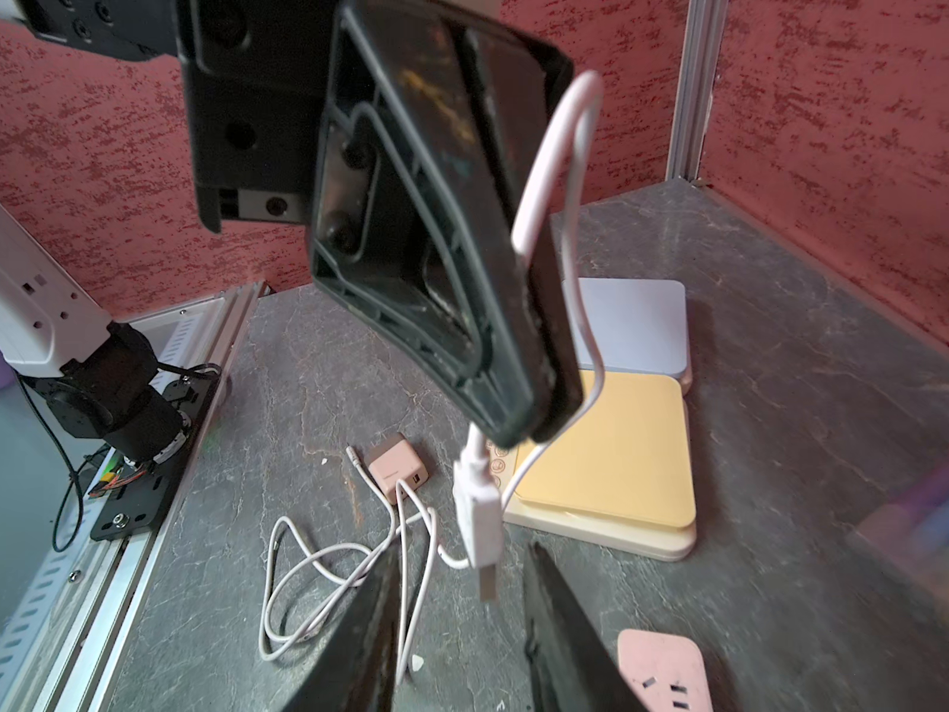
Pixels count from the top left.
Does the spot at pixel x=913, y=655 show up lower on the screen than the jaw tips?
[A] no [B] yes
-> [B]
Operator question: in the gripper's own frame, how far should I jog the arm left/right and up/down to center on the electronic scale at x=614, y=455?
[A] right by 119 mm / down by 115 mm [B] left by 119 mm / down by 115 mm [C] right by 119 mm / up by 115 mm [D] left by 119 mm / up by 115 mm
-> [A]
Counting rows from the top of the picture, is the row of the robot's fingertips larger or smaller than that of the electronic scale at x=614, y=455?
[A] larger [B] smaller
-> [A]
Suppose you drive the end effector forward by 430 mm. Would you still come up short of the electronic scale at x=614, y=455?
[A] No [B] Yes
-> [A]
